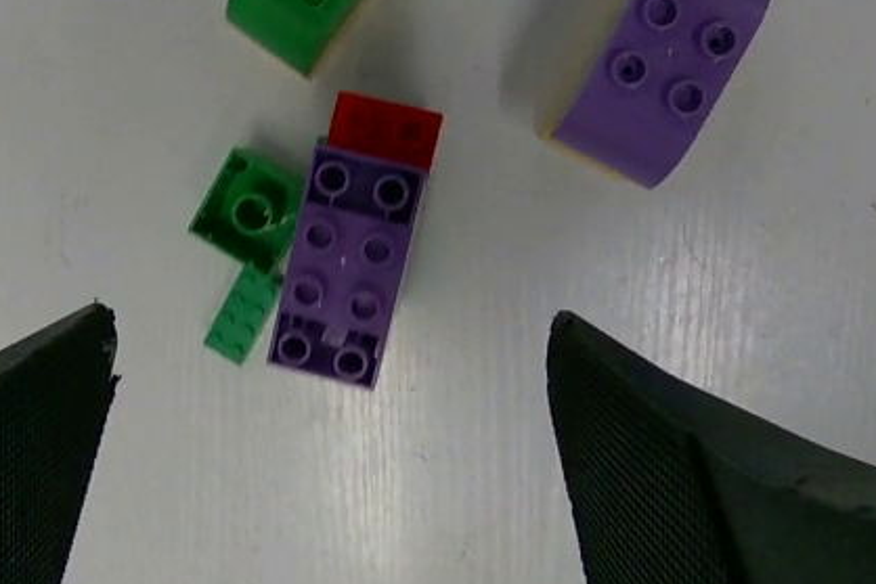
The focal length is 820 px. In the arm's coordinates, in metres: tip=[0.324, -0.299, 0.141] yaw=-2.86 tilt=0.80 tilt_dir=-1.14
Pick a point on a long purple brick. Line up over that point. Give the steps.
Long purple brick: at (353, 266)
Going straight down, the gripper lands at: (382, 268)
Error right in the image ≈ -0.008 m
Error up in the image ≈ 0.000 m
Image right, in the arm's axes = (cos(yaw), sin(yaw)) = (cos(-2.86), sin(-2.86)) = (-0.961, -0.278)
Image up, in the arm's axes = (-sin(yaw), cos(yaw)) = (0.278, -0.961)
Move = error right × image right + error up × image up = -0.008 × (-0.961, -0.278) + 0.000 × (0.278, -0.961) = (0.008, 0.002) m
Target = tip + move = (0.324, -0.299) + (0.008, 0.002) = (0.332, -0.297) m
Distance to move = √(0.008² + 0.002²) = 0.008 m
Lined up already (within 0.02 m)? 0.008 < 0.02, so yes
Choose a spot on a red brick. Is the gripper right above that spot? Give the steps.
Red brick: at (384, 124)
Going straight down, the gripper lands at: (382, 268)
Error right in the image ≈ -0.002 m
Error up in the image ≈ 0.039 m
Image right, in the arm's axes = (cos(yaw), sin(yaw)) = (cos(-2.86), sin(-2.86)) = (-0.961, -0.278)
Image up, in the arm's axes = (-sin(yaw), cos(yaw)) = (0.278, -0.961)
Move = error right × image right + error up × image up = -0.002 × (-0.961, -0.278) + 0.039 × (0.278, -0.961) = (0.013, -0.037) m
Target = tip + move = (0.324, -0.299) + (0.013, -0.037) = (0.337, -0.336) m
Distance to move = √(0.013² + (-0.037)²) = 0.039 m
Lined up (within 0.02 m)? 0.039 ≥ 0.02, so no
